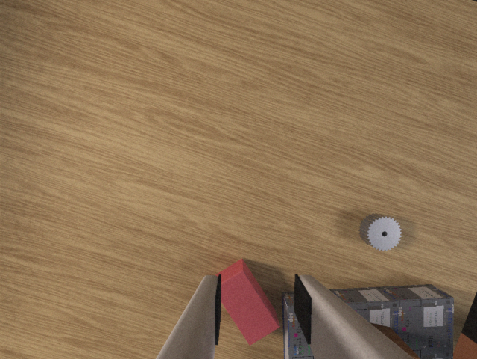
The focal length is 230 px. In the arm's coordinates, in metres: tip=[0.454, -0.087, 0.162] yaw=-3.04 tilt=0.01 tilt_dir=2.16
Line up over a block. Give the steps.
Block: pixel (246, 302)
Going straight down, the gripper lands at: (241, 206)
Error right in the picture ≈ 0.006 m
Error up in the picture ≈ -0.115 m
Picture right, in the arm's axes = (cos(yaw), sin(yaw)) = (cos(-3.04), sin(-3.04)) = (-0.995, -0.101)
Picture up, in the arm's axes = (-sin(yaw), cos(yaw)) = (0.101, -0.995)
Move = error right · picture right + error up · picture up = 0.006 · (-0.995, -0.101) + (-0.115) · (0.101, -0.995) = (-0.018, 0.114) m
Target = tip + move = (0.454, -0.087) + (-0.018, 0.114) = (0.436, 0.027) m
Distance to move = √((-0.018)² + 0.114²) = 0.115 m
Lined up to begin with (within 0.02 m)? 0.115 ≥ 0.02, so no
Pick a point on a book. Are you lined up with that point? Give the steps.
Book: pixel (390, 309)
Going straight down, the gripper lands at: (241, 206)
Error right in the picture ≈ 0.190 m
Error up in the picture ≈ -0.126 m
Picture right, in the arm's axes = (cos(yaw), sin(yaw)) = (cos(-3.04), sin(-3.04)) = (-0.995, -0.101)
Picture up, in the arm's axes = (-sin(yaw), cos(yaw)) = (0.101, -0.995)
Move = error right · picture right + error up · picture up = 0.190 · (-0.995, -0.101) + (-0.126) · (0.101, -0.995) = (-0.202, 0.106) m
Target = tip + move = (0.454, -0.087) + (-0.202, 0.106) = (0.252, 0.019) m
Distance to move = √((-0.202)² + 0.106²) = 0.228 m
Lined up (within 0.02 m)? 0.228 ≥ 0.02, so no
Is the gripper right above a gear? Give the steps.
Gear: pixel (380, 232)
Going straight down, the gripper lands at: (241, 206)
Error right in the picture ≈ 0.181 m
Error up in the picture ≈ -0.030 m
Picture right, in the arm's axes = (cos(yaw), sin(yaw)) = (cos(-3.04), sin(-3.04)) = (-0.995, -0.101)
Picture up, in the arm's axes = (-sin(yaw), cos(yaw)) = (0.101, -0.995)
Move = error right · picture right + error up · picture up = 0.181 · (-0.995, -0.101) + (-0.030) · (0.101, -0.995) = (-0.183, 0.012) m
Target = tip + move = (0.454, -0.087) + (-0.183, 0.012) = (0.271, -0.075) m
Distance to move = √((-0.183)² + 0.012²) = 0.183 m
Lined up (within 0.02 m)? 0.183 ≥ 0.02, so no
